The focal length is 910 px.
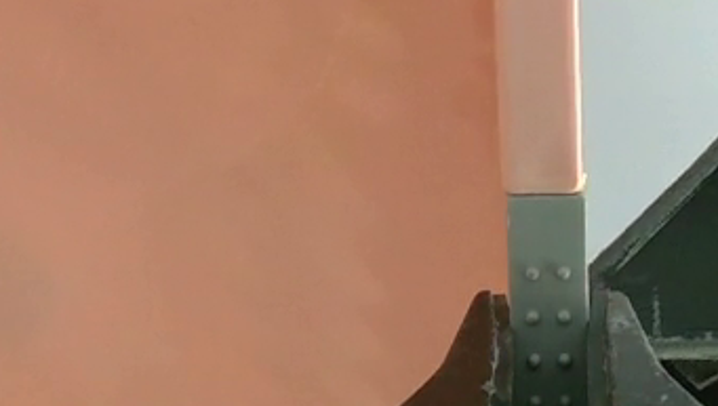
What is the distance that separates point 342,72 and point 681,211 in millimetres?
77

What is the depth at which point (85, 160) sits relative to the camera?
0.716 feet

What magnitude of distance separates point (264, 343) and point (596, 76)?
0.666m

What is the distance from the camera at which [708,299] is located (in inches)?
6.58

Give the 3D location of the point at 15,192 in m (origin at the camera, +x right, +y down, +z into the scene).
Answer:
(-0.075, -0.002, 0.224)

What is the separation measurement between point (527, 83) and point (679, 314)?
71 millimetres

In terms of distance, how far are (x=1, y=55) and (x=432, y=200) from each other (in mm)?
100

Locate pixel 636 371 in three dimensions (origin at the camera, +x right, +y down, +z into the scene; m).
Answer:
(0.031, 0.019, 0.098)

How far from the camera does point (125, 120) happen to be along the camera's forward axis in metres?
0.215

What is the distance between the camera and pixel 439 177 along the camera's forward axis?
0.196m

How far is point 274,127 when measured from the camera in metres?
0.205

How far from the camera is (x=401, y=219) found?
200mm

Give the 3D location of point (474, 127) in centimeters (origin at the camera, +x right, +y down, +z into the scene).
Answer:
(2.5, -1.6, 19.3)

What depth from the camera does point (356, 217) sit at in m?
0.202

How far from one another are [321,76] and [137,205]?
0.051m

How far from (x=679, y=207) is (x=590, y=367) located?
0.062 metres

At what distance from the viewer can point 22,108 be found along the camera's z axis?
0.220 m

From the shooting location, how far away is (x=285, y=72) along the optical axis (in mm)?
202
